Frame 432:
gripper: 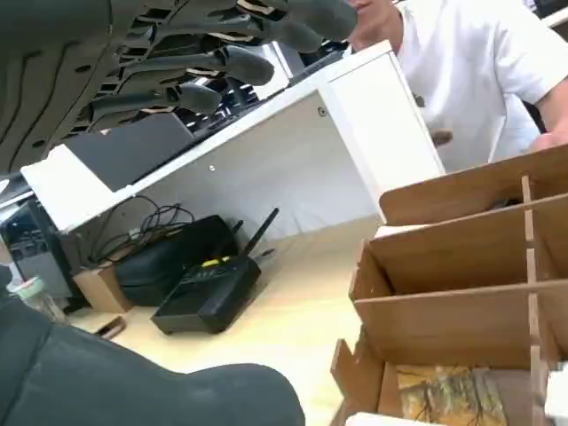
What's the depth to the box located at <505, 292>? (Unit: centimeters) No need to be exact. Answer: That's 20 cm.
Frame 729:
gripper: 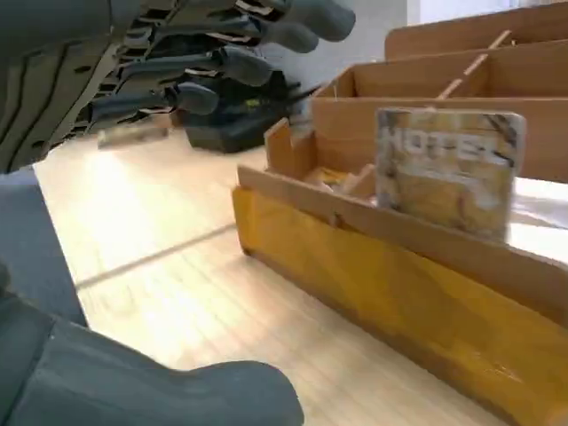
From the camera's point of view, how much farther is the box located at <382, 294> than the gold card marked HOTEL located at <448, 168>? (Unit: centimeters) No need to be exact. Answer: I'd say 4 cm.
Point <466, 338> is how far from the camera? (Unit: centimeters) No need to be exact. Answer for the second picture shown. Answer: The depth is 15 cm.
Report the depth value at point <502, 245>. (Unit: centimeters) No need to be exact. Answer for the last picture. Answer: I'd estimate 13 cm.
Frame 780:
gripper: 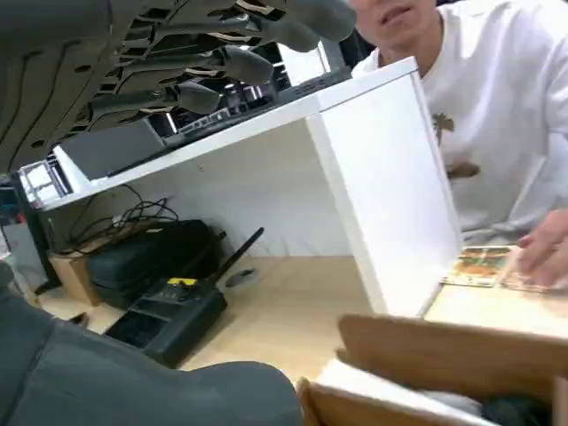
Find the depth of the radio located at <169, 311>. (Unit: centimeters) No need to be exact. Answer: It's roughly 53 cm from the lens.
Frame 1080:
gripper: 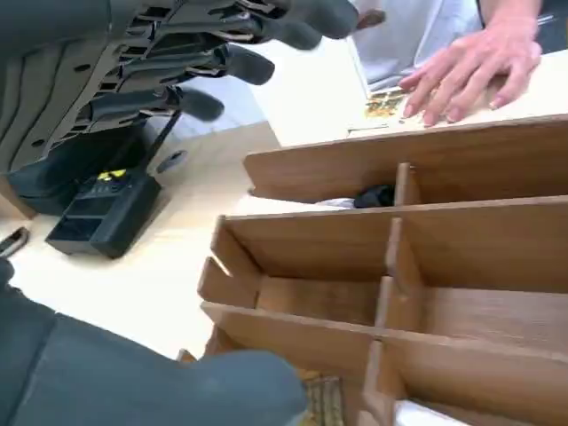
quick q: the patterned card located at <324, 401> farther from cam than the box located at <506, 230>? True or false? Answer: true
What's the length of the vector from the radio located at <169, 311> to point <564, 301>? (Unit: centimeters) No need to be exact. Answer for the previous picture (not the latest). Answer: About 45 cm apart.
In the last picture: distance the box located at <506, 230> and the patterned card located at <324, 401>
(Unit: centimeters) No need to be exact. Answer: About 12 cm.
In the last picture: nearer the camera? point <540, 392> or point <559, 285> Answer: Should be point <540, 392>.
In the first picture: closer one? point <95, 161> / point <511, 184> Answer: Looks like point <511, 184>.
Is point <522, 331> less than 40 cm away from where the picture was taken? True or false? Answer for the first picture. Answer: true
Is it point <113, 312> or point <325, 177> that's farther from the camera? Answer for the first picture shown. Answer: I'd go with point <113, 312>.
